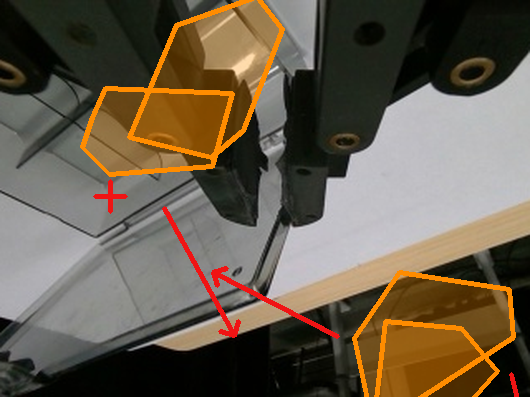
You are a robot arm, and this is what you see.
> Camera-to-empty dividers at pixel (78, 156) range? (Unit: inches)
10.4in
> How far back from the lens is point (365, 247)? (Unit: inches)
13.7in
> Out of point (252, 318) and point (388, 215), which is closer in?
Point (388, 215)
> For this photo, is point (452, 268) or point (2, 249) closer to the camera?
Point (2, 249)
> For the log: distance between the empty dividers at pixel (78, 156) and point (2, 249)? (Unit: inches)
6.5in
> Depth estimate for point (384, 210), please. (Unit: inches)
12.0in
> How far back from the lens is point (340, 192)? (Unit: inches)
11.3in
